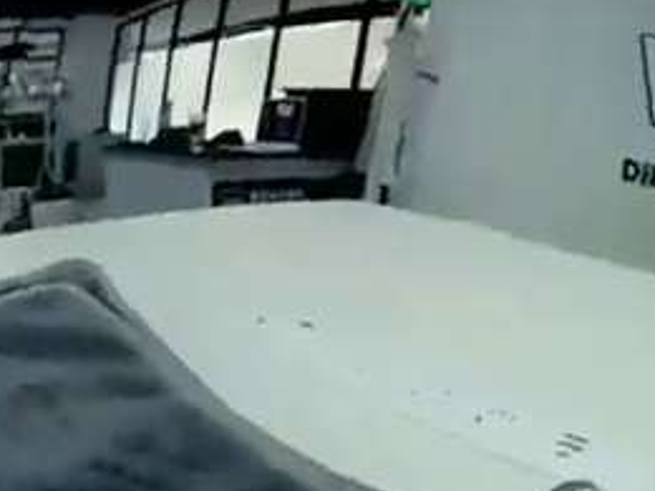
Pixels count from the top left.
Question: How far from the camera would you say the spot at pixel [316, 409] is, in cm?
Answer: Approximately 26.8 centimeters.

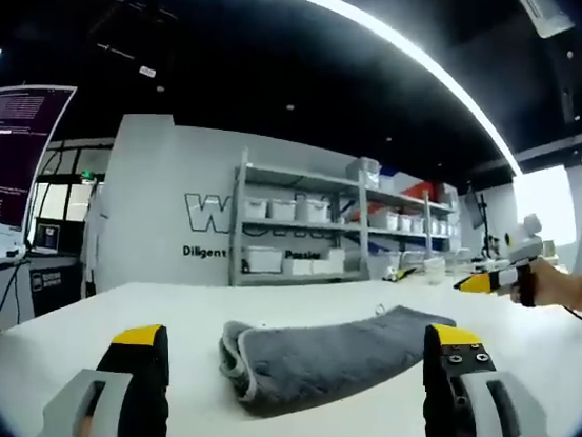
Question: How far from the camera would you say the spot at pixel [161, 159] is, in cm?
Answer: Approximately 237.7 centimeters.

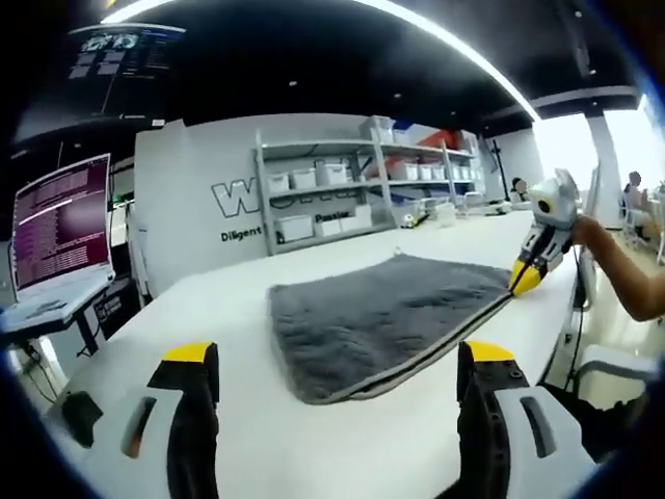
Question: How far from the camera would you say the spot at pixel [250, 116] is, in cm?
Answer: Approximately 256.5 centimeters.

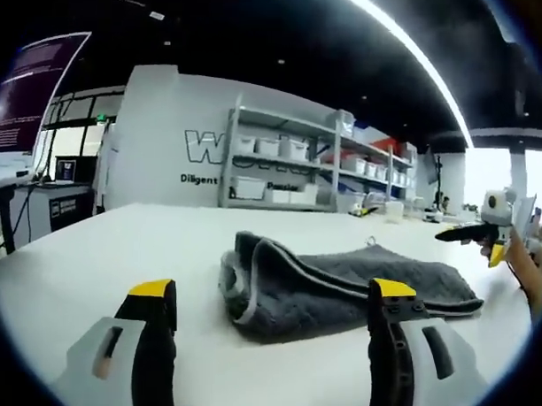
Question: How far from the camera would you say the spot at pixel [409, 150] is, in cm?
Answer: Approximately 381.2 centimeters.

